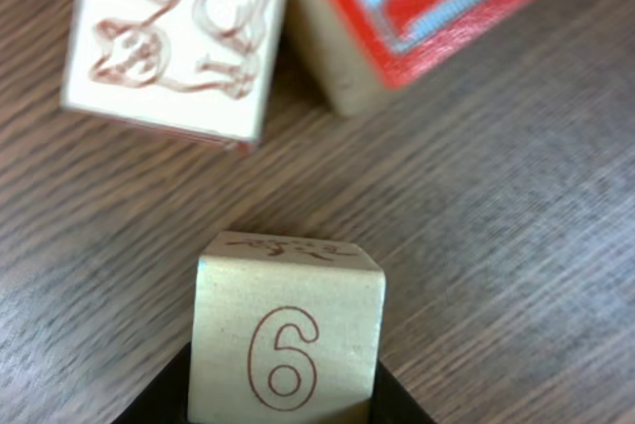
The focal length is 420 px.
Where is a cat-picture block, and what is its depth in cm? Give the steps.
Pixel: (173, 40)
Edges: (70, 31), (272, 65)
Size in pixels = sqrt((272 - 70)**2 + (65 - 31)**2) = 205 px
Actual size ~ 3.1 cm
Depth = focal length * actual size / size in pixels = 420 * 3.1 / 205 = 6.4 cm
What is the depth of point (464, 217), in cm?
10.0
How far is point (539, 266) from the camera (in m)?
0.103
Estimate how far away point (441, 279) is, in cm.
10.1
